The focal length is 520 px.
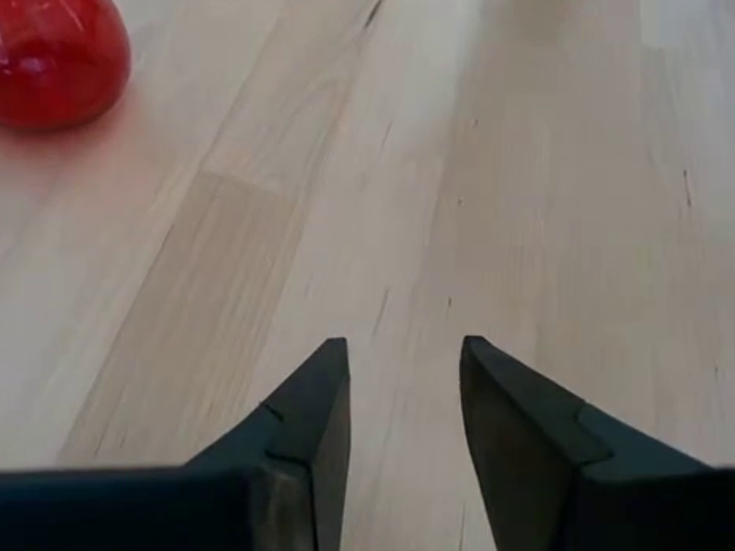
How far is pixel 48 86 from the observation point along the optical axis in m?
0.181

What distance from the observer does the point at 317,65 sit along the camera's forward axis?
0.782 feet

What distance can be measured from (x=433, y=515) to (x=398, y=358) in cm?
5.0

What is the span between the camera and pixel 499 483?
0.277 ft

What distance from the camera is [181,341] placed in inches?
6.64

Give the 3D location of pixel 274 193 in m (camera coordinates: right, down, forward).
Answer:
(-0.036, -0.032, 0.202)

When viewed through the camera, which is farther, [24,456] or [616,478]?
[24,456]

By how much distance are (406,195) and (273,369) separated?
0.293 ft

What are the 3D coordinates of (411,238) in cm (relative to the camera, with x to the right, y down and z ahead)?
(1.7, -1.4, 20.3)

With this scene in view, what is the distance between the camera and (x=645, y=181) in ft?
0.782

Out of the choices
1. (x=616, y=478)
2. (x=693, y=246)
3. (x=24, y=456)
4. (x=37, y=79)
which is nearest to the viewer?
(x=616, y=478)

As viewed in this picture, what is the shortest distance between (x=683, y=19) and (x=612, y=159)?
13.5 centimetres

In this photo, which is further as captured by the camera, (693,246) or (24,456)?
(693,246)

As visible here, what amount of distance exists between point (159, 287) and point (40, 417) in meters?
0.053

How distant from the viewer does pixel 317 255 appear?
0.630 ft

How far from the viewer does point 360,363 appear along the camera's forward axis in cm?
17.6

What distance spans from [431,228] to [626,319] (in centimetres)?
8.3

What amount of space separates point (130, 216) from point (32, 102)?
0.174ft

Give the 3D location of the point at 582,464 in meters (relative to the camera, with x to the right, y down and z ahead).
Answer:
(0.025, 0.022, 0.061)

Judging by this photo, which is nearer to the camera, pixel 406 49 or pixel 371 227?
pixel 371 227

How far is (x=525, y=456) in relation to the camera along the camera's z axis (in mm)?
75

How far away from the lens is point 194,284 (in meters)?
0.179

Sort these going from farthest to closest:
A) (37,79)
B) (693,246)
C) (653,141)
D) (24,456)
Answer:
(653,141)
(693,246)
(37,79)
(24,456)
